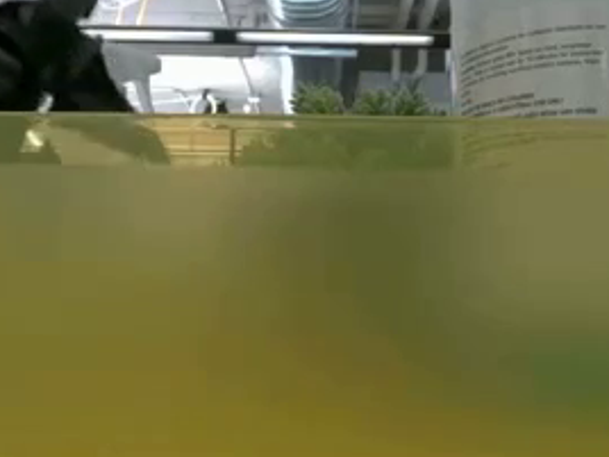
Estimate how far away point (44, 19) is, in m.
0.356
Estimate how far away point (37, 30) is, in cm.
36.0
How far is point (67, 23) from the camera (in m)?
0.360
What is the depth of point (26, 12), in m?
0.360
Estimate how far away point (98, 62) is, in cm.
42.4
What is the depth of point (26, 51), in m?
0.369
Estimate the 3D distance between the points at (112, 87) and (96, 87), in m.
0.009
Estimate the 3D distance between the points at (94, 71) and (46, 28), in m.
0.062
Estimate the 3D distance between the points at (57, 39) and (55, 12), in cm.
1.3
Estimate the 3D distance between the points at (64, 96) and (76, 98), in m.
0.010
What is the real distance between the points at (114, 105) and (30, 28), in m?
0.073
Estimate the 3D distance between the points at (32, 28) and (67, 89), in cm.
3.7
